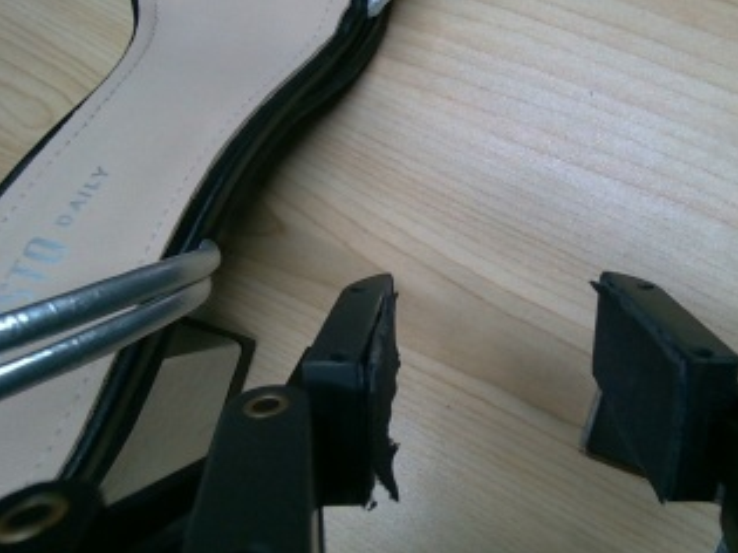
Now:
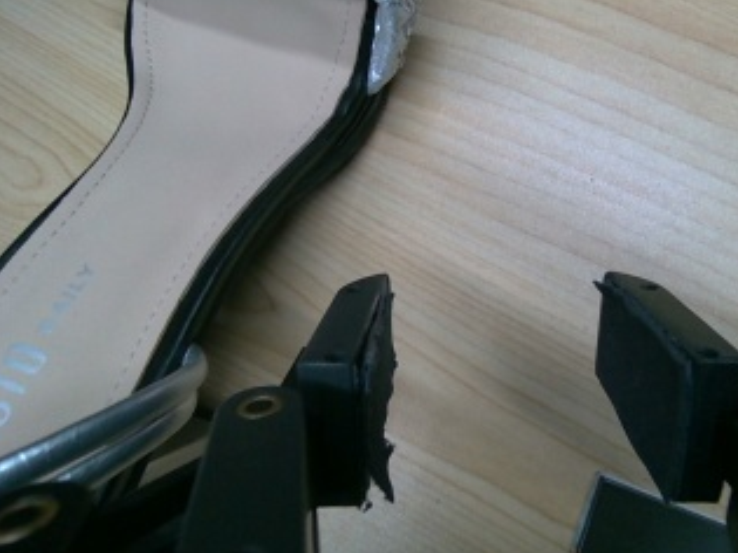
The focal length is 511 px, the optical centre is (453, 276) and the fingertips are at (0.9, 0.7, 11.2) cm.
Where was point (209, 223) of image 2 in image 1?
[216, 130]
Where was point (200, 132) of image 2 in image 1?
[205, 52]
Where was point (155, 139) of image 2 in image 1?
[162, 60]
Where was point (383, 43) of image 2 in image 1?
out of view
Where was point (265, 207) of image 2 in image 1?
[269, 119]
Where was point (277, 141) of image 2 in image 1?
[279, 58]
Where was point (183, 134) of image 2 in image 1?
[189, 55]
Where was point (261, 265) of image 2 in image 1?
[267, 188]
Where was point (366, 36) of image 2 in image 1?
out of view
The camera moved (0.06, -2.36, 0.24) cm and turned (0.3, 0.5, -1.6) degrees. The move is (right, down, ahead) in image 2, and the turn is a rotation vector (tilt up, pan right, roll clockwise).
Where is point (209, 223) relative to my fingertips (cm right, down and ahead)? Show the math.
Match in image 1: (216, 130)
Lens distortion: small
Without the rotation = (216, 130) rotated by (-0.3, -0.5, 1.6) degrees = (215, 126)
Parallax in y = 126 - 223 = -97 px
Pixels from centre = 126 - 276 = -150 px
Depth = (focal length * move down - pixels from centre * move ahead) / parallax = (511 * (-2.36) - (-150) * 0.24) / (-97) = (-1205.96 - (-36)) / (-97) = -1169.96 / (-97) = 12.1 cm
Right of the camera = (x - centre x) * depth / focal length = (209 - 453) * 12.1 / 511 = -5.8 cm
Down from the camera = (y - centre y) * depth / focal length = (223 - 276) * 12.1 / 511 = -1.3 cm
Offset = (right, down, depth) - fingertips = (-5.8, -1.3, 12.1) - (0.9, 0.7, 11.2) = (-6.7, -2.0, 0.9) cm
If I closed now, would that point be between the fingertips? no
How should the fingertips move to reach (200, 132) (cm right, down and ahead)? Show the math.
Match in image 1: (205, 52)
Lens distortion: small
Without the rotation = (205, 52) rotated by (-0.3, -0.5, 1.6) degrees = (206, 47)
Parallax in y = 47 - 132 = -85 px
Pixels from centre = 47 - 276 = -229 px
Depth = (focal length * move down - pixels from centre * move ahead) / parallax = (511 * (-2.36) - (-229) * 0.24) / (-85) = (-1205.96 - (-54.96)) / (-85) = -1151 / (-85) = 13.5 cm
Right of the camera = (x - centre x) * depth / focal length = (200 - 453) * 13.5 / 511 = -6.7 cm
Down from the camera = (y - centre y) * depth / focal length = (132 - 276) * 13.5 / 511 = -3.8 cm
Offset = (right, down, depth) - fingertips = (-6.7, -3.8, 13.5) - (0.9, 0.7, 11.2) = (-7.6, -4.5, 2.3) cm
If I closed now, would that point be between the fingertips? no
